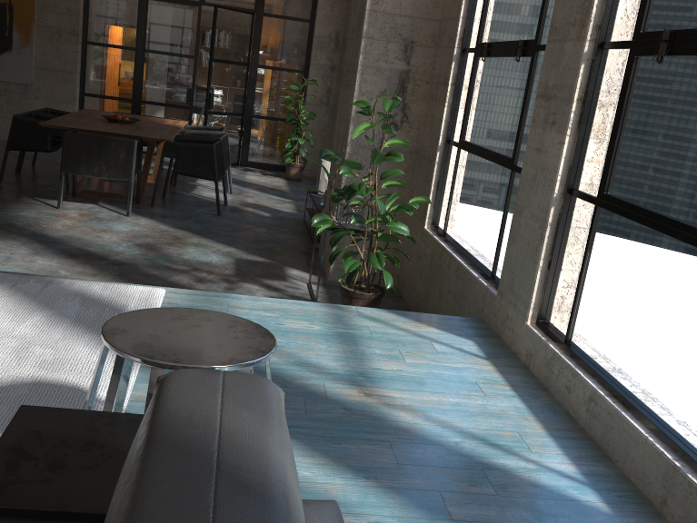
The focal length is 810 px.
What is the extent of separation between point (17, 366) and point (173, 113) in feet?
32.9

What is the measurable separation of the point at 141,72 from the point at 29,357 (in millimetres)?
9968

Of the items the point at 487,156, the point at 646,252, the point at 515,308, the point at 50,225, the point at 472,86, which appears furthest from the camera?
the point at 50,225

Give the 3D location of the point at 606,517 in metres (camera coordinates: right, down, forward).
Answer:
(0.78, 0.77, 2.43)

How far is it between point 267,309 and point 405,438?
143cm

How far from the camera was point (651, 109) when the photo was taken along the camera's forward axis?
9.91 ft

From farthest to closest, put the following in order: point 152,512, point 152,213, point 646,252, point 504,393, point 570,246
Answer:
point 152,213 > point 570,246 > point 504,393 > point 646,252 > point 152,512

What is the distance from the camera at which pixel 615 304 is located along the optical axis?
3103mm

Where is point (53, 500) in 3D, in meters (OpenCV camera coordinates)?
(-0.52, 0.42, 1.39)

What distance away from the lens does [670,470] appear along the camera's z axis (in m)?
2.49

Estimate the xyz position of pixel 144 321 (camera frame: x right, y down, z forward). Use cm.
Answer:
(-54, 16, 211)

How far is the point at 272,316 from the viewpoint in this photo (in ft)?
12.8

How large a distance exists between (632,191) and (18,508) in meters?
2.47

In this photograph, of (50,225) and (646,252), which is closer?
(646,252)

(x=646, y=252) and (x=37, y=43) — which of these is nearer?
(x=646, y=252)

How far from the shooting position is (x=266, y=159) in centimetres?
1279

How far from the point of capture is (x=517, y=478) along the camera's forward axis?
2.59 metres

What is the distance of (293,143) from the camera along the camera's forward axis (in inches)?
463

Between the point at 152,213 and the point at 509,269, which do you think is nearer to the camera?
the point at 509,269

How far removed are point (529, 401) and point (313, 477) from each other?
121 centimetres

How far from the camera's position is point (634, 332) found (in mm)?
2939

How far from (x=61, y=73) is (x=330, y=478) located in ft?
35.7

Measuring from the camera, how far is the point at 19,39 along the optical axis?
11.7 metres
